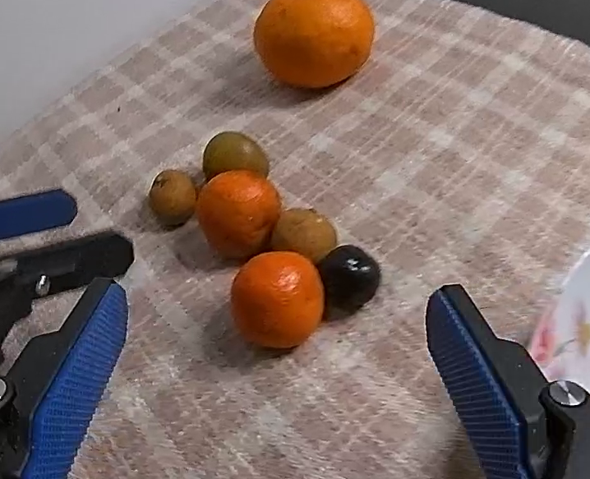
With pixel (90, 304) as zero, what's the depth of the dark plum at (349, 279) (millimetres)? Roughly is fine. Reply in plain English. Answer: 93 millimeters.
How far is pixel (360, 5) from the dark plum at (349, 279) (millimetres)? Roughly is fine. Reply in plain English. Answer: The distance is about 168 millimeters.
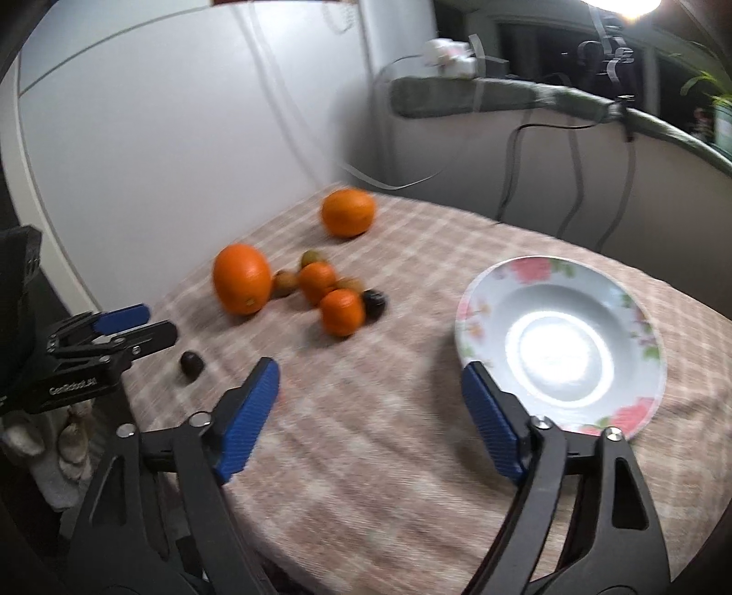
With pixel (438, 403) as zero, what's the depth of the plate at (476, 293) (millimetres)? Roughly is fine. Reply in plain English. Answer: 33 millimeters.
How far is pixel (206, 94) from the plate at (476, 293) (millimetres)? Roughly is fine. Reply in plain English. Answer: The distance is about 424 millimeters.
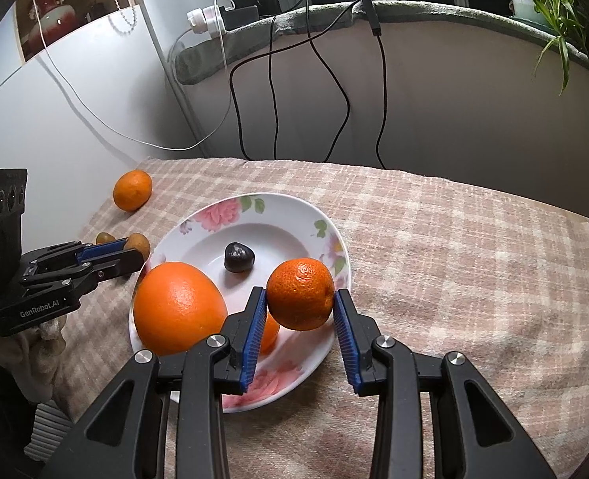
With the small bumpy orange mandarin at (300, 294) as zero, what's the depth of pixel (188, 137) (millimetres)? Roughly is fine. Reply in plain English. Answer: 459 millimeters.
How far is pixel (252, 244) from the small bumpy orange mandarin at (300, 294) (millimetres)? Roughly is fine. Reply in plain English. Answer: The distance is about 109 millimeters.
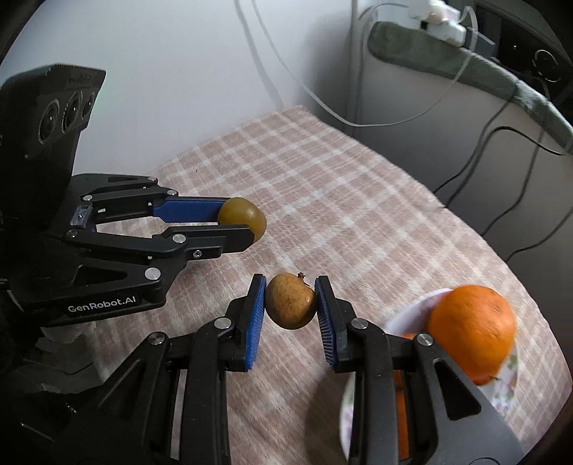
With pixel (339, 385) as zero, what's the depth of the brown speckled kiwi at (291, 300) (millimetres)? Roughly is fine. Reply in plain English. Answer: -32 millimeters.
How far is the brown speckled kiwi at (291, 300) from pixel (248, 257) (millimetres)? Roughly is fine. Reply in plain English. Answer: The distance is about 114 millimeters.
